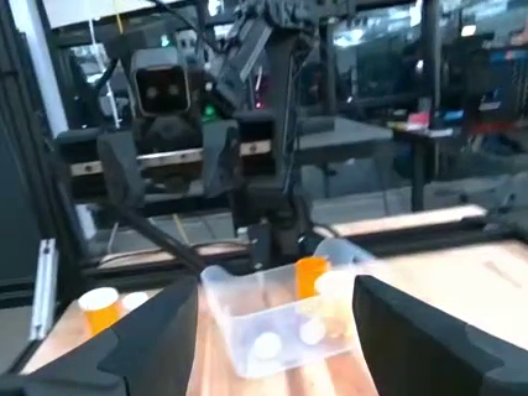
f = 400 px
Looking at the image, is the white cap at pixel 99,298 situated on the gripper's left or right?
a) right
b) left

b

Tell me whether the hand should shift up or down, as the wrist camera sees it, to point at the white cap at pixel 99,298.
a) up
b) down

b

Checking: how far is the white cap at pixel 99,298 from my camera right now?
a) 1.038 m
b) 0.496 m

b

